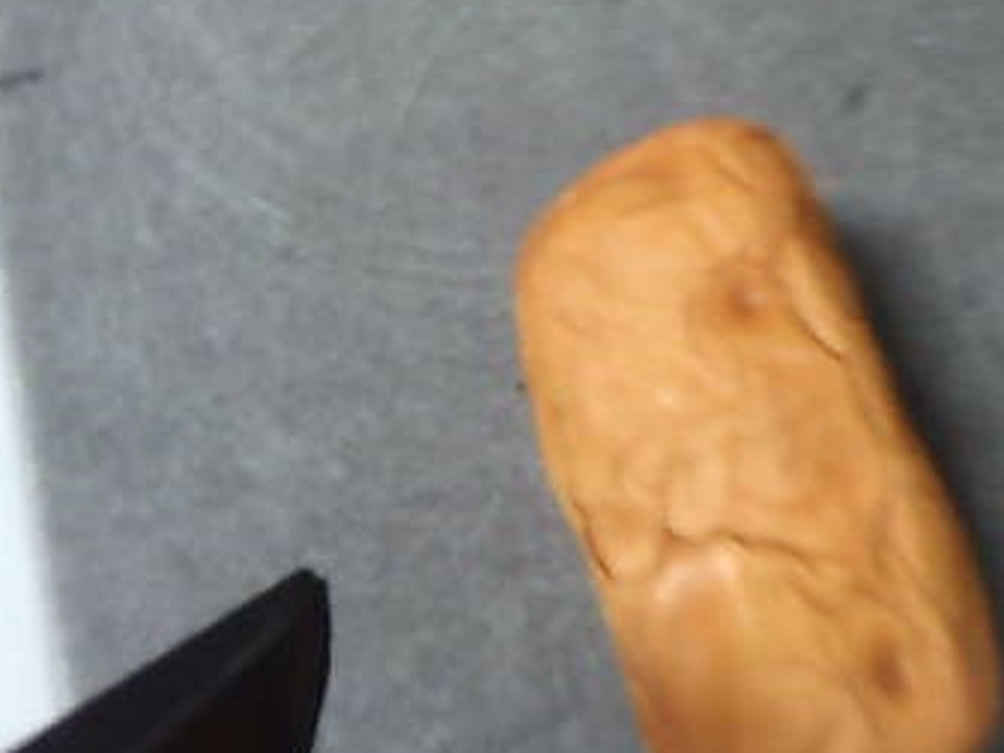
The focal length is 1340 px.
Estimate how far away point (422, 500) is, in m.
0.206
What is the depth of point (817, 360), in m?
0.162
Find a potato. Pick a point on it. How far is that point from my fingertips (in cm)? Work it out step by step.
Where the fingertips would meet: at (707, 611), depth ≈ 12.3 cm
Potato: at (745, 476), depth ≈ 15.7 cm
Forward = object depth - fingertip depth = 15.7 - 12.3 = 3.4 cm
Right of the fingertips ≈ 0.5 cm
Down from the fingertips ≈ -0.8 cm
Straight-line distance = sqrt(forward^2 + right^2 + down^2) = sqrt(3.4^2 + 0.5^2 + (-0.8)^2) = 3.5 cm
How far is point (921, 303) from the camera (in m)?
0.214
